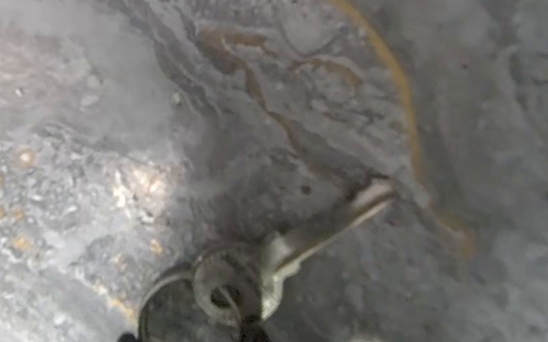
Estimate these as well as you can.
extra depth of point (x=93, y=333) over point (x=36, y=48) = 0.021 m
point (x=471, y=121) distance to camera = 0.086 m
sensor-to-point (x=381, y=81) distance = 0.084 m
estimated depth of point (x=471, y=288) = 0.097 m
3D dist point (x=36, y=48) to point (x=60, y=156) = 0.022 m
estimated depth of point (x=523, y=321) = 0.098 m
